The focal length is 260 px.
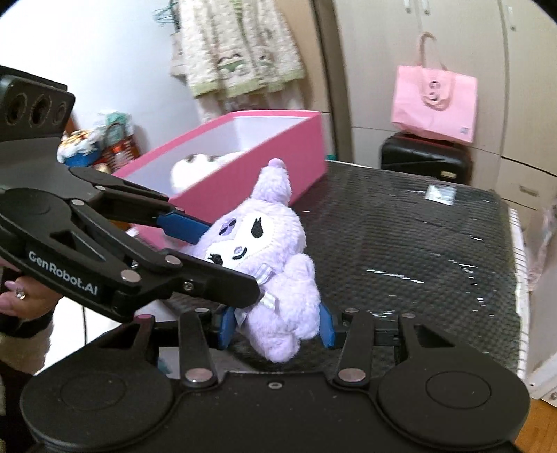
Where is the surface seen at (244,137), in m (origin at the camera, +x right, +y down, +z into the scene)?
(-0.062, -0.213, 0.501)

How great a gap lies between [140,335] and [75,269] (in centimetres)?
3.3

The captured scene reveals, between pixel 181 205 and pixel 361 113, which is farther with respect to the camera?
pixel 361 113

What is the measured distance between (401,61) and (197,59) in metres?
0.802

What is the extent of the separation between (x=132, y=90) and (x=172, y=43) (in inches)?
15.29

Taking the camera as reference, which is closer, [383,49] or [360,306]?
[360,306]

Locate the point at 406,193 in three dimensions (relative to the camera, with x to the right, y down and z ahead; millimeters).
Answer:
(199, -73, 352)

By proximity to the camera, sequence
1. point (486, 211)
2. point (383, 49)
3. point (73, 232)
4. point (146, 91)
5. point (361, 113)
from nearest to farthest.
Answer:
point (73, 232) → point (486, 211) → point (383, 49) → point (361, 113) → point (146, 91)

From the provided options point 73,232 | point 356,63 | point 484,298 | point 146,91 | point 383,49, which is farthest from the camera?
point 146,91

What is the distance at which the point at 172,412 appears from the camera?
4.2 cm

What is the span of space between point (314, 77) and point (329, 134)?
1.066 feet

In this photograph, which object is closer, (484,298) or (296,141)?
(484,298)

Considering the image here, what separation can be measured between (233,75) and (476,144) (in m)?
1.042

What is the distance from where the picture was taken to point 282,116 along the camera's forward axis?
0.411 metres

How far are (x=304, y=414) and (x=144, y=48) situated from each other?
173.3cm

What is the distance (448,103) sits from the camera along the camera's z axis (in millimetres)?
656

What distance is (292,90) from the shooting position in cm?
117.9

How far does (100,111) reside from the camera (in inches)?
42.11

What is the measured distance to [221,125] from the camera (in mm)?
464

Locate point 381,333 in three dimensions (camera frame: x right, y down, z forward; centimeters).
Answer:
(4.1, 3.5, 9.0)

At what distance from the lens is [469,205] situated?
299 millimetres

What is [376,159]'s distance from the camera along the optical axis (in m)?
1.105

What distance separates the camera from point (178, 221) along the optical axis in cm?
17.2
